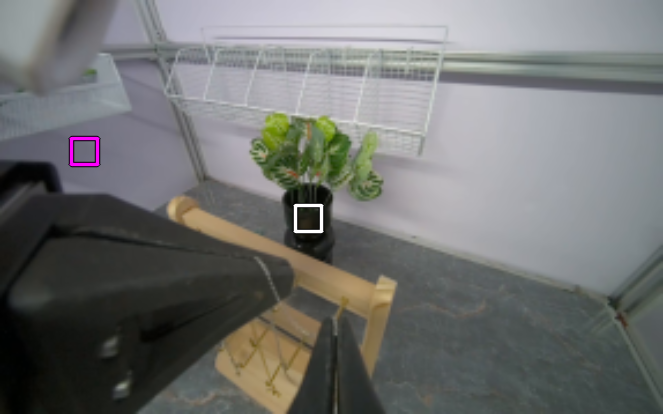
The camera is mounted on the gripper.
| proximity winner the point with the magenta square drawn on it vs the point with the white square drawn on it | The point with the white square drawn on it. |
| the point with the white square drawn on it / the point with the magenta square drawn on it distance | 59.7 cm. |
